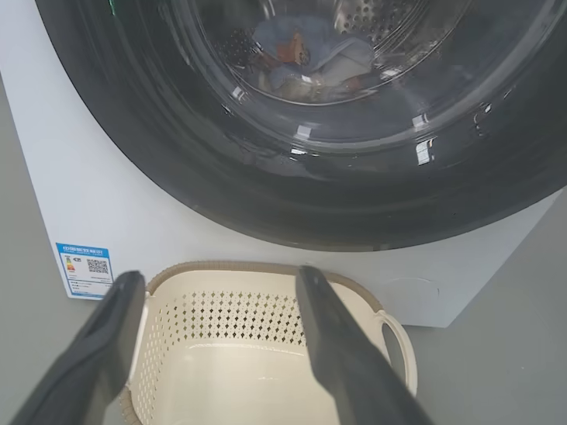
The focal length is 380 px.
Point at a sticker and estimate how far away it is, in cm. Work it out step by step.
Position in the image: (84, 260)
Edges: (63, 271), (112, 271)
Size in the image = 112 - 63 = 49 px
Physical size: about 6.6 cm
Distance = focal length * physical size / size in the image = 380 * 6.6 / 49 = 51.2 cm
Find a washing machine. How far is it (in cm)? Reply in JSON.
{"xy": [247, 102], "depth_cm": 35.6}
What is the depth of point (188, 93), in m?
0.328
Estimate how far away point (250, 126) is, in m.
0.355
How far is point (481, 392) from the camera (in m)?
0.502
